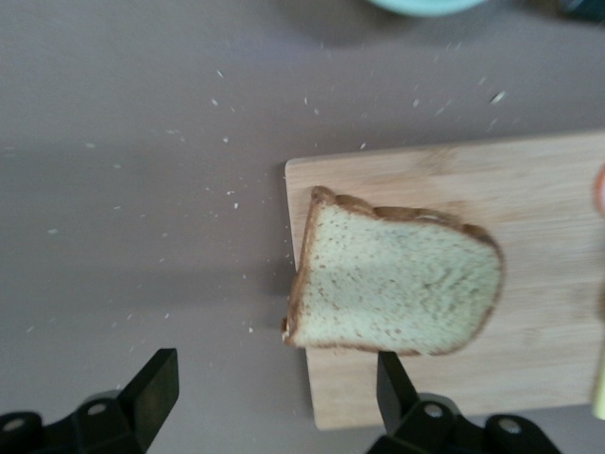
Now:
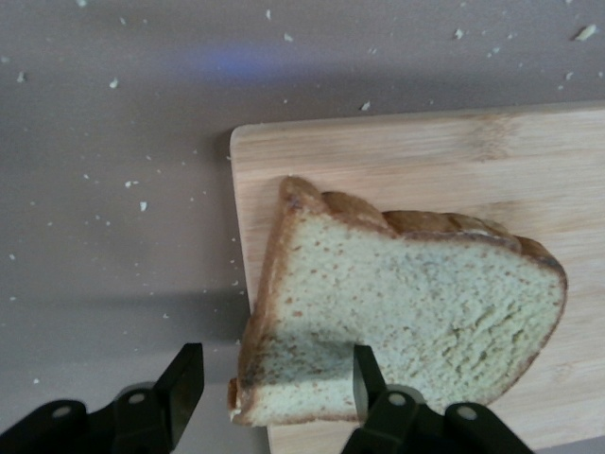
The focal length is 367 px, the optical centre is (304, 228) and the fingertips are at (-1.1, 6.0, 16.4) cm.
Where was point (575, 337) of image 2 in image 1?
[535, 305]
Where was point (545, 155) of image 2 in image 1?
[479, 171]
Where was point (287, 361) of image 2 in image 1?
[317, 299]
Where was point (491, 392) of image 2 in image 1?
[463, 338]
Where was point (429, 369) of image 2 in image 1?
[412, 313]
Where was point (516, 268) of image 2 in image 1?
[460, 241]
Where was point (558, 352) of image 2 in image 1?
[523, 317]
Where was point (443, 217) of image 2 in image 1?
[413, 209]
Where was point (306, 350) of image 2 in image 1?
[329, 292]
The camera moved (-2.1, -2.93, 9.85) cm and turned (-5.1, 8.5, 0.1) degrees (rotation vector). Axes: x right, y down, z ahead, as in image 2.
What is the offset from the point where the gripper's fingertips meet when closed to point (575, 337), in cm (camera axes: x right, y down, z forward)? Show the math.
In image 1: (535, 305)
Lens distortion: small
Without the rotation = (535, 305) rotated by (5.1, -8.5, -0.1) degrees = (463, 267)
Shift in x = 463 - 575 = -112 px
Pixels from centre = 463 - 304 = 159 px
Depth = (focal length * move right - pixels from centre * move ahead) / shift = (367 * (-2.1) - 159 * 9.85) / (-112) = (-770.7 - 1566.15) / (-112) = -2336.85 / (-112) = 20.9 cm
Right of the camera: about 15.6 cm
Down from the camera: about 6.3 cm
Offset = (right, down, depth) - fingertips = (15.6, 6.3, 20.9) - (-1.1, 6.0, 16.4) = (16.7, 0.3, 4.5) cm
If I closed now, would that point be between the fingertips? no
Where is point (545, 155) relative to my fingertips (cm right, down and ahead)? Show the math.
In image 1: (479, 171)
Lens distortion: small
Without the rotation = (479, 171) rotated by (5.1, -8.5, -0.1) degrees = (418, 141)
Shift in x = 418 - 545 = -127 px
Pixels from centre = 418 - 304 = 114 px
Depth = (focal length * move right - pixels from centre * move ahead) / shift = (367 * (-2.1) - 114 * 9.85) / (-127) = (-770.7 - 1122.9) / (-127) = -1893.6 / (-127) = 14.9 cm
Right of the camera = (x - centre x) * depth / focal length = (545 - 304) * 14.9 / 367 = 9.8 cm
Down from the camera = (y - centre y) * depth / focal length = (155 - 228) * 14.9 / 367 = -3.0 cm
Offset = (right, down, depth) - fingertips = (9.8, -3.0, 14.9) - (-1.1, 6.0, 16.4) = (10.9, -9.0, -1.5) cm
If I closed now, would that point be between the fingertips? no
